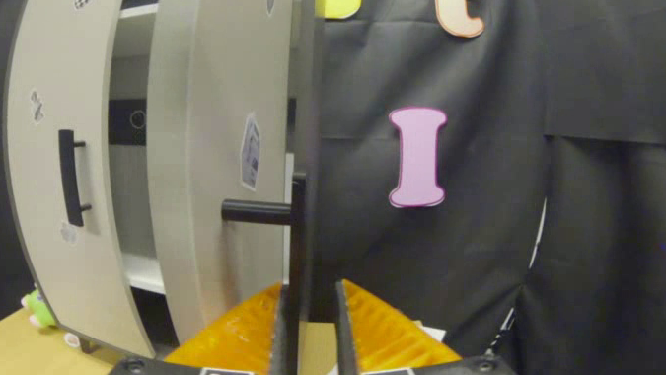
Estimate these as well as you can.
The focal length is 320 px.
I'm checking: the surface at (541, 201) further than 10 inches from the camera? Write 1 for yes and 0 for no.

1

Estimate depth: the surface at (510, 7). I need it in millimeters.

765 millimeters.

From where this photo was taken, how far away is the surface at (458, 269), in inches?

37.2 inches.

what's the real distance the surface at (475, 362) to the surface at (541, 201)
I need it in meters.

1.055 meters.

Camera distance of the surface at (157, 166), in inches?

3.5 inches.

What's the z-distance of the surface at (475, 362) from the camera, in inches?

2.7 inches.

